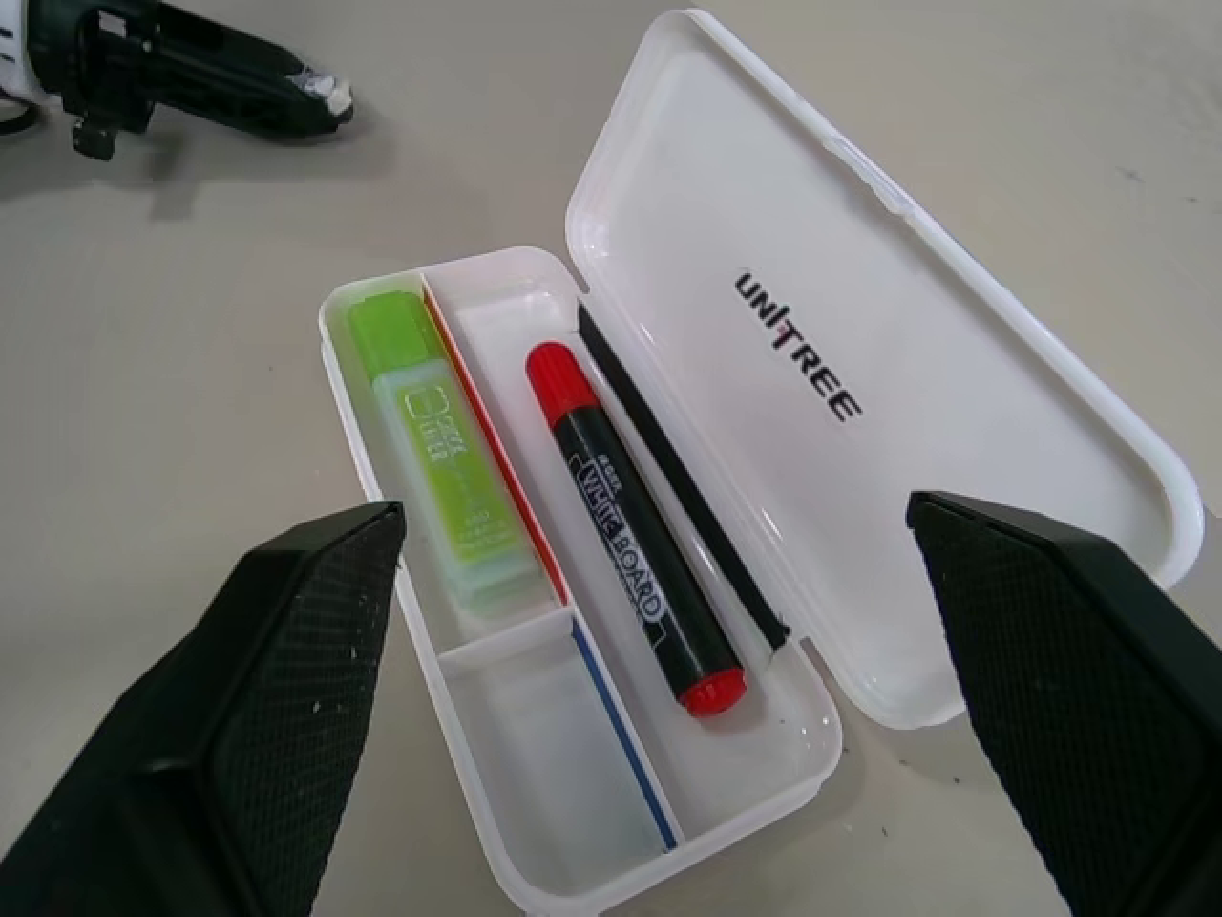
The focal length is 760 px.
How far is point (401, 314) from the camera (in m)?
0.242
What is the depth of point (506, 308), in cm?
26.3
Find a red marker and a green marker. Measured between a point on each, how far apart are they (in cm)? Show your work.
Red marker: pixel (631, 526), depth ≈ 20.3 cm
Green marker: pixel (442, 449), depth ≈ 21.5 cm
Gap in the image plane ≈ 5.7 cm
Depth gap = 21.5 - 20.3 = 1.2 cm
Distance = sqrt(gap in the image plane^2 + depth gap^2) = sqrt(5.7^2 + 1.2^2) = 5.8 cm
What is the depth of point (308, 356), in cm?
24.9
